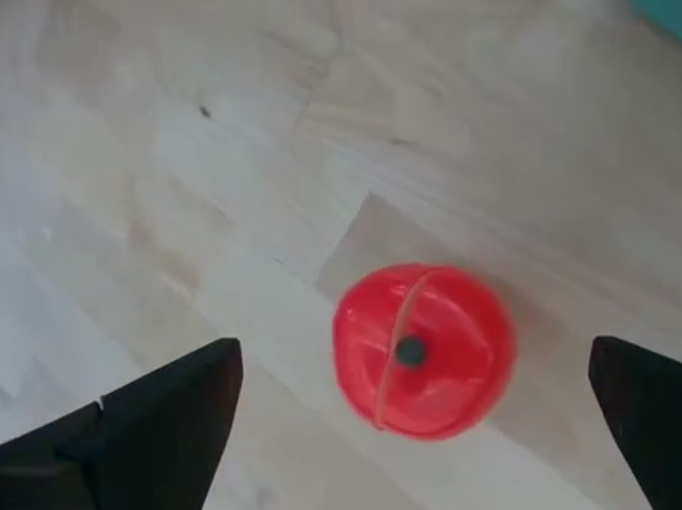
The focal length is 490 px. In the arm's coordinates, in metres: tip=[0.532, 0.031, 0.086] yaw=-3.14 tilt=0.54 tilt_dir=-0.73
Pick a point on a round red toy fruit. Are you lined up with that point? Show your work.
Round red toy fruit: pixel (424, 331)
Going straight down, the gripper lands at: (454, 348)
Offset right in the image ≈ -0.008 m
Offset up in the image ≈ 0.004 m
Image right, in the arm's axes = (cos(yaw), sin(yaw)) = (cos(-3.14), sin(-3.14)) = (-1.000, -0.002)
Image up, in the arm's axes = (-sin(yaw), cos(yaw)) = (0.002, -1.000)
Move = offset right × image right + offset up × image up = -0.008 × (-1.000, -0.002) + 0.004 × (0.002, -1.000) = (0.008, -0.004) m
New position = tip + move = (0.532, 0.031) + (0.008, -0.004) = (0.540, 0.027) m
Distance to move = √(0.008² + (-0.004)²) = 0.009 m
Lined up (within 0.02 m)? 0.009 < 0.02, so yes
